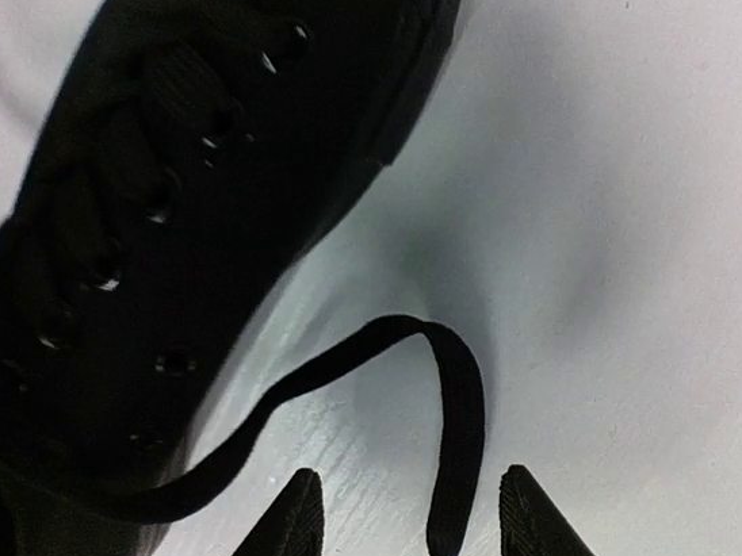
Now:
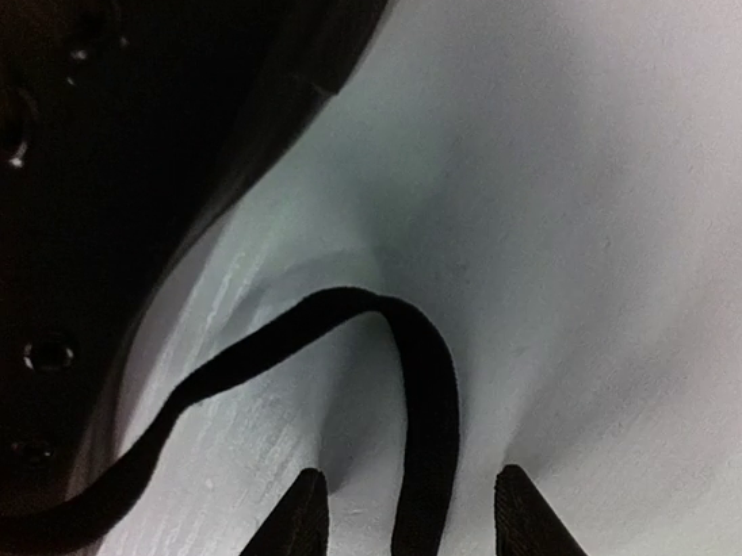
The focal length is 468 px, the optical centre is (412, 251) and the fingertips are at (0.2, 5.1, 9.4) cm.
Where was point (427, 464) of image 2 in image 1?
[456, 461]
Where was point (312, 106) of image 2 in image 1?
[373, 175]
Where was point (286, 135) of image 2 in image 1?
[354, 197]
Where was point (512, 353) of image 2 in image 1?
[528, 368]
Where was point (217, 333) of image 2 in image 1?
[289, 351]
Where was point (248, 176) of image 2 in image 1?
[324, 229]
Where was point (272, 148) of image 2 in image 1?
[344, 207]
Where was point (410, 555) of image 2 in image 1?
[442, 537]
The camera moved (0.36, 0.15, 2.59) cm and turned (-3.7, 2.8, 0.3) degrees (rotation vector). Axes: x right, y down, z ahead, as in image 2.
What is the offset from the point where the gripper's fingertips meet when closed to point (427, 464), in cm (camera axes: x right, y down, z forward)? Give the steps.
In image 1: (456, 461)
Lens distortion: significant, but it mostly cancels in the depth
Corrected for the turn = (456, 461) rotated by (3.7, -2.8, -0.3) degrees = (433, 425)
Disparity in y = 425 - 464 = -39 px
Pixels from centre = 425 - 251 = 174 px
Depth = (focal length * move down - pixels from centre * move ahead) / disparity = (468 * 0.15 - 174 * 2.59) / (-39) = (70.2 - 450.66) / (-39) = -380.46 / (-39) = 9.8 cm
Right of the camera ≈ 0.3 cm
Down from the camera ≈ 4.8 cm
Offset = (right, down, depth) - fingertips = (0.3, 4.8, 9.8) - (0.2, 5.1, 9.4) = (0.1, -0.3, 0.4) cm
If I closed now, would that point be between the fingertips? yes
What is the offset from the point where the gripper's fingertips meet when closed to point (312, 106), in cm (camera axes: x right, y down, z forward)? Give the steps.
In image 1: (373, 175)
Lens distortion: too large to triangulate
Estimated depth ≈ 8.2 cm
Right of the camera ≈ -1.8 cm
Down from the camera ≈ -2.7 cm
Offset = (right, down, depth) - fingertips = (-1.8, -2.7, 8.2) - (0.2, 5.1, 9.4) = (-2.0, -7.8, -1.2) cm
If I closed now, would that point be between the fingertips? no
